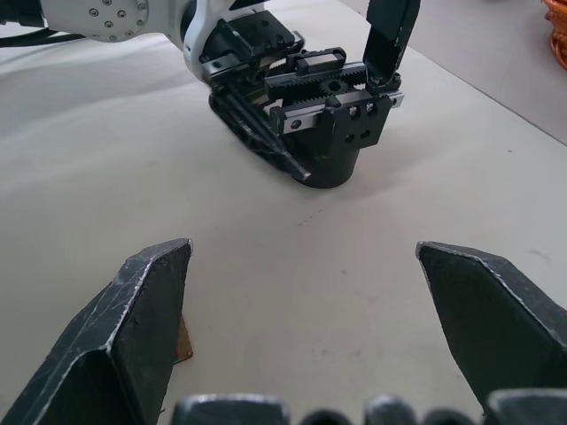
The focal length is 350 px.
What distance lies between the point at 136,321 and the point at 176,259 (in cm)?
2.7

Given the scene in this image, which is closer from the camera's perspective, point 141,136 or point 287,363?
point 287,363

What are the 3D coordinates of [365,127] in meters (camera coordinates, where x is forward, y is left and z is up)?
(0.188, -0.044, 0.044)

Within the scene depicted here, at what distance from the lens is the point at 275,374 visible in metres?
0.15

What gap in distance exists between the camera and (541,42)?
1.218 feet

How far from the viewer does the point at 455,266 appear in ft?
0.28

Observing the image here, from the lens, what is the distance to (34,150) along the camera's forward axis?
22.6cm

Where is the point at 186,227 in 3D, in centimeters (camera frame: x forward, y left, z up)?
(19.5, 5.5, -1.0)

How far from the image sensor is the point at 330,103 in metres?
0.17

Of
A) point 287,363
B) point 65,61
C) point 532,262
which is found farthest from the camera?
point 65,61

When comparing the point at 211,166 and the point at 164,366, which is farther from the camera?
the point at 211,166

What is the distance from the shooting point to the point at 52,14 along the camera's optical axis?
224mm

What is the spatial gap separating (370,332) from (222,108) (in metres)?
0.15

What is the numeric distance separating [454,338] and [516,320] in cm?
2.4

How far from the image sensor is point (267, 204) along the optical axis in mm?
209

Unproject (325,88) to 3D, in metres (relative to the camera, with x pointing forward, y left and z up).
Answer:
(0.185, -0.022, 0.064)

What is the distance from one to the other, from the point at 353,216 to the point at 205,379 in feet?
0.39

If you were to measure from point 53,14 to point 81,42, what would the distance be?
97mm

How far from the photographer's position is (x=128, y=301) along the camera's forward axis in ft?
0.21

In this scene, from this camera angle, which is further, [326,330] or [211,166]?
[211,166]

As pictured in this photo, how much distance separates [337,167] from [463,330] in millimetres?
136

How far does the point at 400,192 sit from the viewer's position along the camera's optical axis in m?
0.22

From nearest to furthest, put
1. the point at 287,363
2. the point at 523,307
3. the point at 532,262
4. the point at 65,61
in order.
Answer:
the point at 523,307 → the point at 287,363 → the point at 532,262 → the point at 65,61
